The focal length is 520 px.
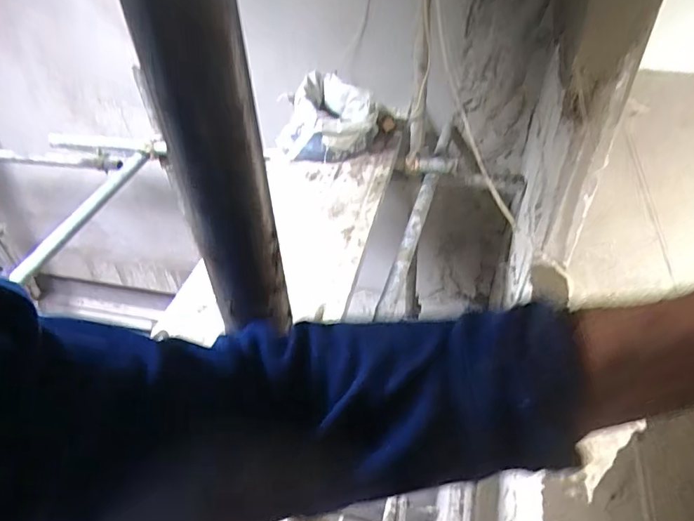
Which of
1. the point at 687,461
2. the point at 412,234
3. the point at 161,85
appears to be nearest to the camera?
the point at 161,85

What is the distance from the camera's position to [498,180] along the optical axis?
6.859 ft

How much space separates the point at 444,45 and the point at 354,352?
6.349 ft

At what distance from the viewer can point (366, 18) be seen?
217.8cm

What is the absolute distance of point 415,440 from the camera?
0.242 m

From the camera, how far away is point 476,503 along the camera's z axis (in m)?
1.888

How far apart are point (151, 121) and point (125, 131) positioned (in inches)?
12.82

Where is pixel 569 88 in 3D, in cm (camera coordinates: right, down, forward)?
(57.3, -44.1, 137.8)

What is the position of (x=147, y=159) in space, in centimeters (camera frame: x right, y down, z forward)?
(-81.5, -41.0, 212.3)

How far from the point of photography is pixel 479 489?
6.048 ft

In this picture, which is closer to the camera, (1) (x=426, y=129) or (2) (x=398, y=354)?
(2) (x=398, y=354)

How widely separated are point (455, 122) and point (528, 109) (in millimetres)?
303

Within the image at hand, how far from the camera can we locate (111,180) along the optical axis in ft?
7.736

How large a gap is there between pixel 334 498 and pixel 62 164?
2522mm

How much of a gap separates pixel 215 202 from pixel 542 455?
0.209 meters

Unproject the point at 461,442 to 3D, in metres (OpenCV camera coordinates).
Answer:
(0.054, 0.086, 0.242)

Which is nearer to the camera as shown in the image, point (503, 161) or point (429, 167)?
point (429, 167)

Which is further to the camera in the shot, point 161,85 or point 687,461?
point 687,461

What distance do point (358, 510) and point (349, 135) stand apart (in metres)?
1.429

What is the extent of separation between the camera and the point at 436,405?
23.6cm

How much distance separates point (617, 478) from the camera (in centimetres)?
60.0

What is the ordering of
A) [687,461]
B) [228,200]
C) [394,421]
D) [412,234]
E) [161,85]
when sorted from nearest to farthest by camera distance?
[161,85]
[394,421]
[228,200]
[687,461]
[412,234]

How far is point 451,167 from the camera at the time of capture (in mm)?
1909
